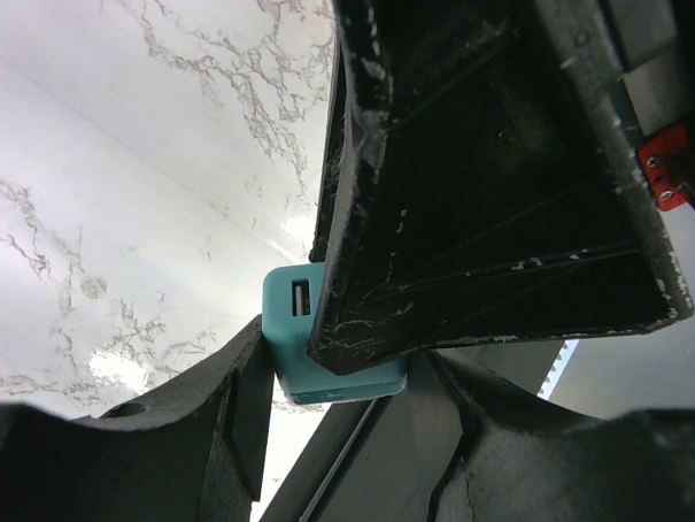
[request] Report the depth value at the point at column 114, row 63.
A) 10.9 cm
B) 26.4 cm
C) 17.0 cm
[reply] B
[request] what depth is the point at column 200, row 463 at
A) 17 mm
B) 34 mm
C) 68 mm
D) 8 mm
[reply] C
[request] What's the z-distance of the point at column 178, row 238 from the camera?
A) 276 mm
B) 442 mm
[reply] A
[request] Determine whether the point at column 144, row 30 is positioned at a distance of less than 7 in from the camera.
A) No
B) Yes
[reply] A
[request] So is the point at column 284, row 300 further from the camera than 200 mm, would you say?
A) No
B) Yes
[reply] A
